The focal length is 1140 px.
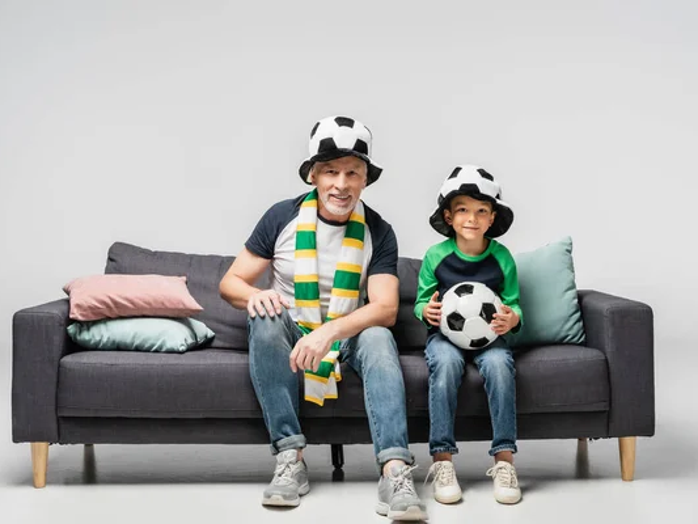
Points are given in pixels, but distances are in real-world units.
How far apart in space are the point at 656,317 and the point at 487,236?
101 inches

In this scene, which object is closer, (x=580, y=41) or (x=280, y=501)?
(x=280, y=501)

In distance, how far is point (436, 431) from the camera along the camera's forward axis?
11.7ft

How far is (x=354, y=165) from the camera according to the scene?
148 inches

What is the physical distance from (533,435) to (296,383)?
80 centimetres

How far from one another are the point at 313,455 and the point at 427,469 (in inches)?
18.3

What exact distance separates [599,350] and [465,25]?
3003mm

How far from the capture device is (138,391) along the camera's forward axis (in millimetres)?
3673

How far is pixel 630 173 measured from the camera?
20.4 ft

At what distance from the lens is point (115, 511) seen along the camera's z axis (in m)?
3.43

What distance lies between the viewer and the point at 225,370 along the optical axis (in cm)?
369

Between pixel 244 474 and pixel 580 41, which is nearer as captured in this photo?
pixel 244 474

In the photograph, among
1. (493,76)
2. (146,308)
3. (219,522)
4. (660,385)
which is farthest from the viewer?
(493,76)

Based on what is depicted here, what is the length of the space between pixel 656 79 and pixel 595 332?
2932mm

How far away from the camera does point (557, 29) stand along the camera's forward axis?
636 centimetres

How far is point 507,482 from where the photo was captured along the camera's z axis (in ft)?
11.5

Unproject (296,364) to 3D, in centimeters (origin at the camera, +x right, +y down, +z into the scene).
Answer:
(-16, 32, 355)

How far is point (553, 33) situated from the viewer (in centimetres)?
635

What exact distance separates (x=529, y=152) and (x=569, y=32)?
0.78 m

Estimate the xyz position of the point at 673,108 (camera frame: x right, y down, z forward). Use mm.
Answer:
(1834, -869, 6392)

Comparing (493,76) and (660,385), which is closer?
(660,385)

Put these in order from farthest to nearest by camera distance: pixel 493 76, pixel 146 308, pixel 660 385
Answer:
pixel 493 76 > pixel 660 385 > pixel 146 308

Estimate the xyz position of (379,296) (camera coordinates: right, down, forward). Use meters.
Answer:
(0.10, 0.12, 3.77)
